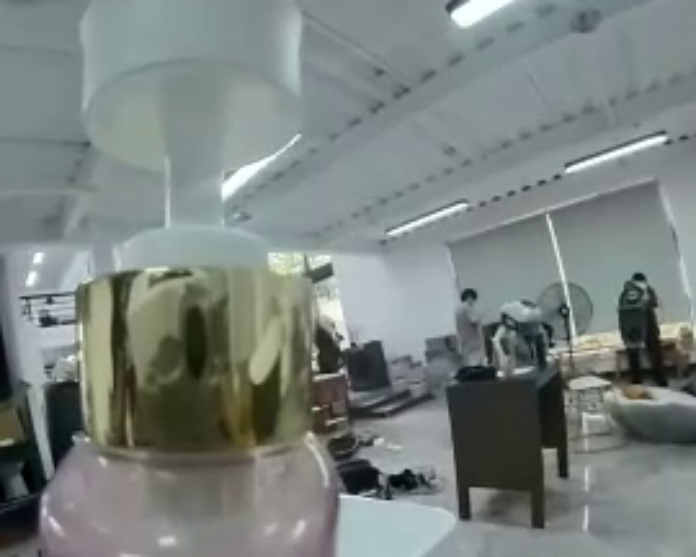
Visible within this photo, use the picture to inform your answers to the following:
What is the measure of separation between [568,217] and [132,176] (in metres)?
5.290

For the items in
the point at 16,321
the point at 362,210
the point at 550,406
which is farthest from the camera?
the point at 362,210

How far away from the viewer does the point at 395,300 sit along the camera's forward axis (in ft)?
20.460

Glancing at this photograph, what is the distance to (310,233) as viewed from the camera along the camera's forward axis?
5.951m

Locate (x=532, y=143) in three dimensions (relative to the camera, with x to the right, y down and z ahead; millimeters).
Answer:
(2085, -1559, 4569)

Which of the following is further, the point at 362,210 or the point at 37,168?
the point at 362,210

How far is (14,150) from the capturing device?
2188 mm

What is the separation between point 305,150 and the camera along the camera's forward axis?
12.605 ft

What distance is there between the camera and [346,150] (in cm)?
366.0

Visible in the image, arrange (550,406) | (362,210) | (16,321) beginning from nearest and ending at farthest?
(550,406), (16,321), (362,210)

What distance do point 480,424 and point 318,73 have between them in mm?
2500

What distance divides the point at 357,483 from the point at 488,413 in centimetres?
120.9

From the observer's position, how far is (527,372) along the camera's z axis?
212.9cm

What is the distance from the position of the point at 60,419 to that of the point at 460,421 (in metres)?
3.488

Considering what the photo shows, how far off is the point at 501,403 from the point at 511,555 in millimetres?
754

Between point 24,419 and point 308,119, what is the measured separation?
3692mm

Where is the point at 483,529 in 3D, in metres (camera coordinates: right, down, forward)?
(0.819, 1.283, 1.871)

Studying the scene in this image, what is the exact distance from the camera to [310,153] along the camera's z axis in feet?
12.731

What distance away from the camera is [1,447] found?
2084mm

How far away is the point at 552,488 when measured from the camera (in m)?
2.243

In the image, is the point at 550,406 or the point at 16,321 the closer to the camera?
the point at 550,406

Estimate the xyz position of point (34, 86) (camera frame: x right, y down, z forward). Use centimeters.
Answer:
(-170.3, -129.2, 183.9)
